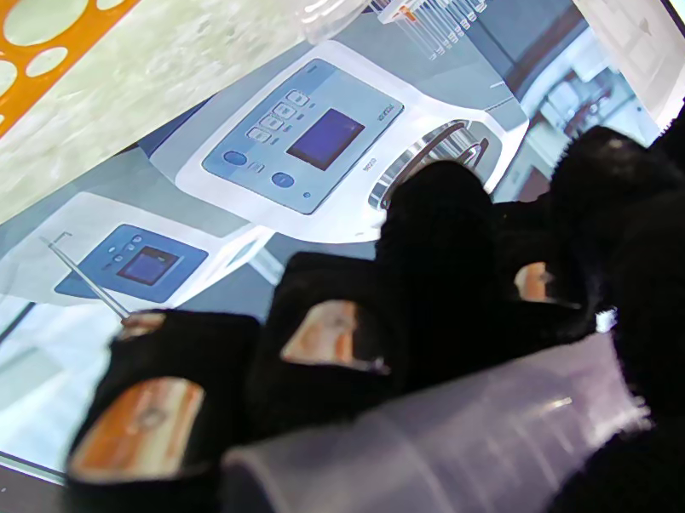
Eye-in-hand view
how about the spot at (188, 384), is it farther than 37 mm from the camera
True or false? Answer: True
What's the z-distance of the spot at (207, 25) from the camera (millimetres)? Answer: The spot at (207, 25) is at a depth of 377 mm.
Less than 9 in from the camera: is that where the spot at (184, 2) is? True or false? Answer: False
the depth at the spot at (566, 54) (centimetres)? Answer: Measured from the camera, the spot at (566, 54) is 109.9 cm away.
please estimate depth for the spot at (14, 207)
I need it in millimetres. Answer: In camera coordinates, the spot at (14, 207) has a depth of 412 mm.
